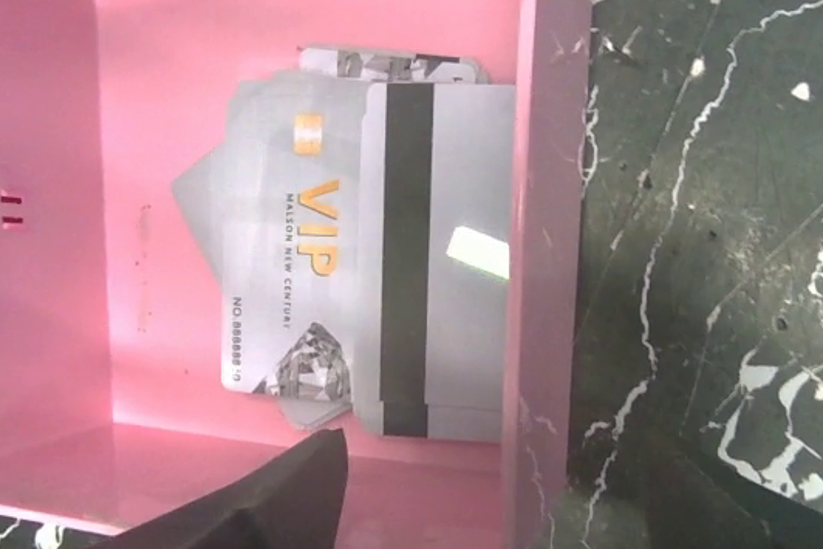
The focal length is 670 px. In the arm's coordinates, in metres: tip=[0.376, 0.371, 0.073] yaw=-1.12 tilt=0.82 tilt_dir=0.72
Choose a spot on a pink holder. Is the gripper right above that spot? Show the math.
Pink holder: at (37, 88)
Where the gripper would land: (540, 408)
Offset right in the image: about -0.146 m
Offset up in the image: about 0.096 m
Image right, in the arm's axes = (cos(yaw), sin(yaw)) = (cos(-1.12), sin(-1.12)) = (0.436, -0.900)
Image up, in the arm's axes = (-sin(yaw), cos(yaw)) = (0.900, 0.436)
Move = offset right * image right + offset up * image up = -0.146 * (0.436, -0.900) + 0.096 * (0.900, 0.436) = (0.023, 0.173) m
Target = tip + move = (0.376, 0.371) + (0.023, 0.173) = (0.399, 0.544) m
Length of the move = sqrt(0.023^2 + 0.173^2) = 0.175 m
Lined up (within 0.02 m)? 0.175 >= 0.02, so no
